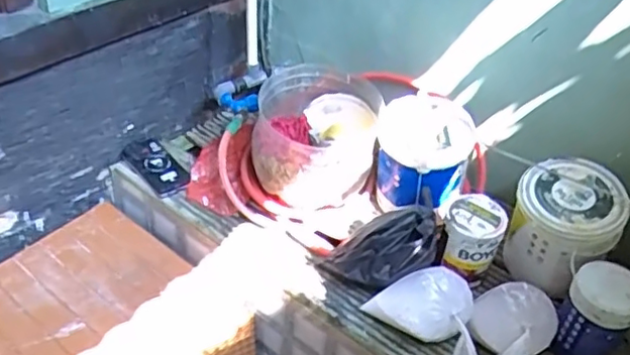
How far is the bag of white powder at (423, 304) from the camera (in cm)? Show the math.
Endpoints: (360, 307), (473, 307)
True span ≈ 19.2 cm
Span in the image = 473 - 360 = 113 px
Focal length ≈ 640 px
Distance from the camera = focal length · true span / span in the image = 640 · 19.2 / 113 = 108.7 cm
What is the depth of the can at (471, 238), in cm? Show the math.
Endpoints: (488, 196), (454, 269)
True span ≈ 14.6 cm
Span in the image = √((488 - 454)² + (269 - 196)²) = 81 px
Distance from the camera = focal length · true span / span in the image = 640 · 14.6 / 81 = 115.4 cm
